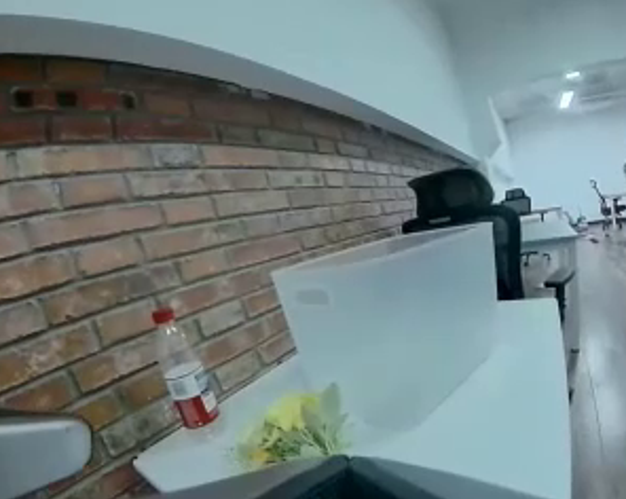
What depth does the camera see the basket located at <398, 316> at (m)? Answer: Around 0.359 metres.
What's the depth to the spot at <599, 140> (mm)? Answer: Roughly 3411 millimetres from the viewpoint.
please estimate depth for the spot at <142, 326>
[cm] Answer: 52.0 centimetres or so.
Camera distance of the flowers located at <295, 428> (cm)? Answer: 32.1 centimetres.
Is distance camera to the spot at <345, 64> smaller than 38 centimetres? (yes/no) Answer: no
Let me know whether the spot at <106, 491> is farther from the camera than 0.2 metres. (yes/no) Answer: yes
